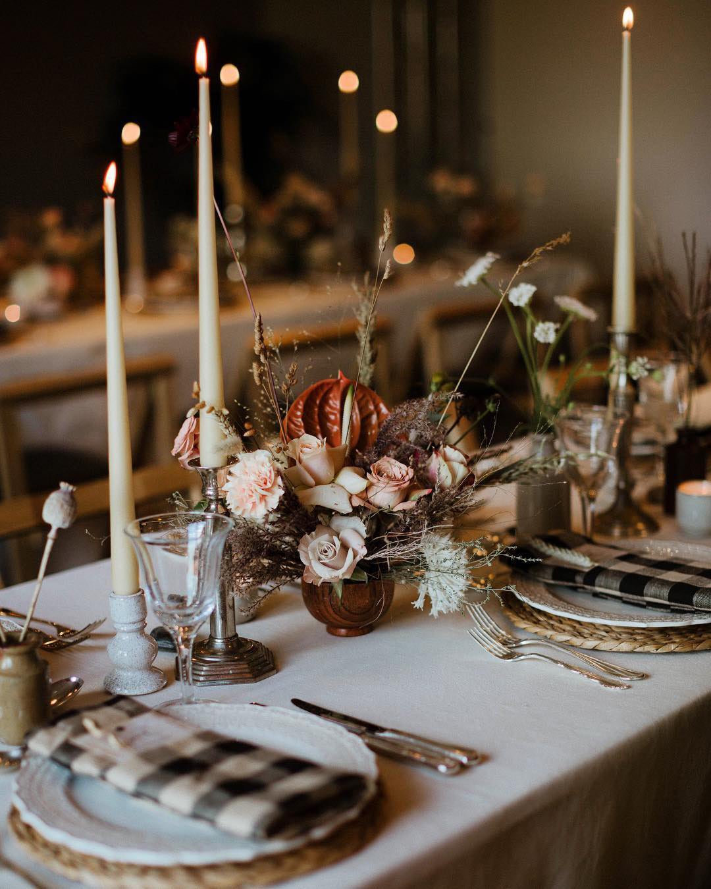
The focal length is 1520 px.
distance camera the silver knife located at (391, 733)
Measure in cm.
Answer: Somewhere near 113.3 centimetres.
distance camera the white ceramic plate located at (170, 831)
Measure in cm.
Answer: Somewhere near 99.1 centimetres.
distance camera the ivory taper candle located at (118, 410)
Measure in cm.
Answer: Somewhere near 120.1 centimetres.
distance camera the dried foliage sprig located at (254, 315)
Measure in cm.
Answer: Somewhere near 122.2 centimetres.
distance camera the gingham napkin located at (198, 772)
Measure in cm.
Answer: Somewhere near 101.3 centimetres.
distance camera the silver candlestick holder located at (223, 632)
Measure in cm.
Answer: Somewhere near 126.1 centimetres.
